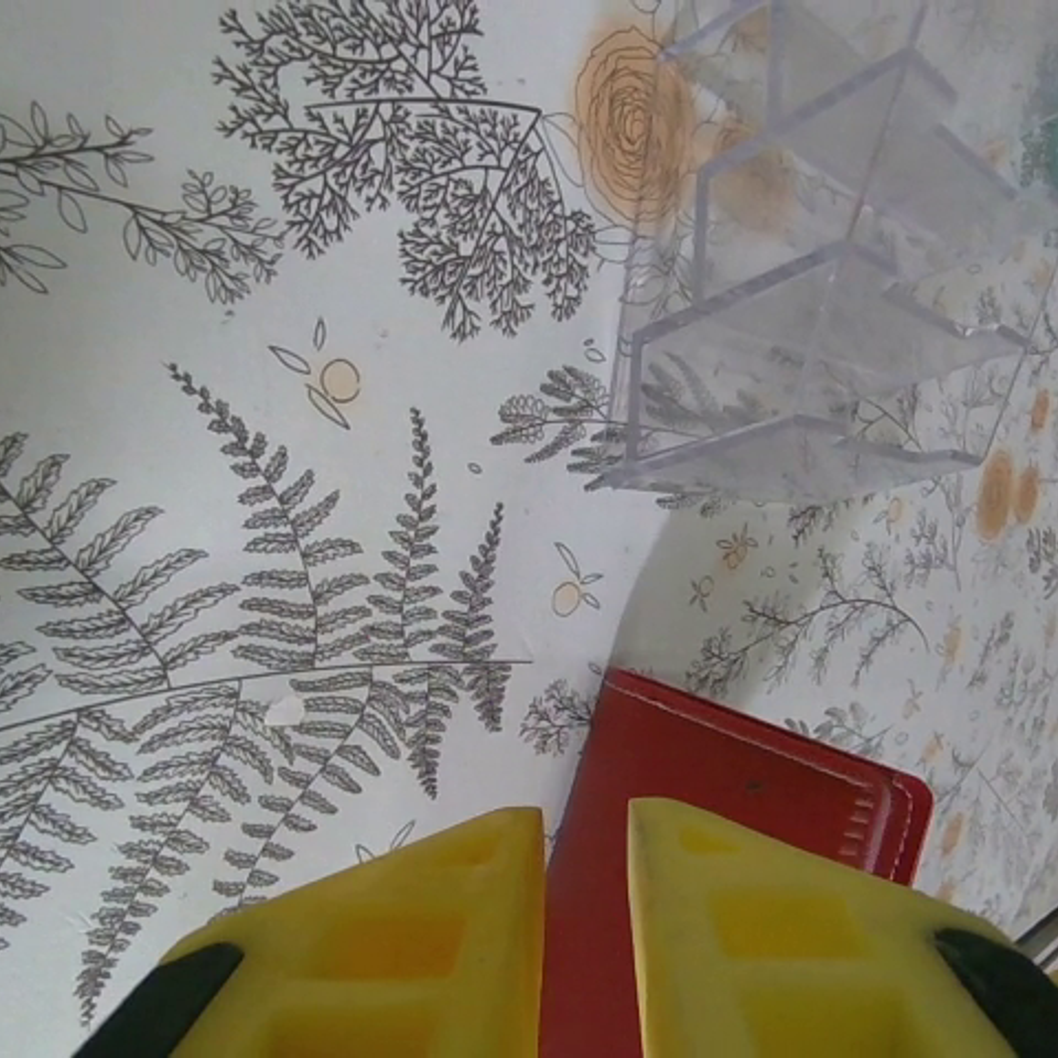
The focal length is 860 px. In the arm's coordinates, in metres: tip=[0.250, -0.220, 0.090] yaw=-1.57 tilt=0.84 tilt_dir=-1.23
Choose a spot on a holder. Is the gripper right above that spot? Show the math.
Holder: at (763, 761)
Spot straight below the gripper: (264, 676)
Error right in the picture ≈ 0.077 m
Error up in the picture ≈ -0.027 m
Picture right, in the arm's axes = (cos(yaw), sin(yaw)) = (cos(-1.57), sin(-1.57)) = (0.001, -1.000)
Picture up, in the arm's axes = (-sin(yaw), cos(yaw)) = (1.000, 0.001)
Move = error right × picture right + error up × picture up = 0.077 × (0.001, -1.000) + (-0.027) × (1.000, 0.001) = (-0.027, -0.077) m
Goal = tip + move = (0.250, -0.220) + (-0.027, -0.077) = (0.223, -0.297) m
Distance to move = √((-0.027)² + (-0.077)²) = 0.082 m
Lined up (within 0.02 m)? 0.082 ≥ 0.02, so no
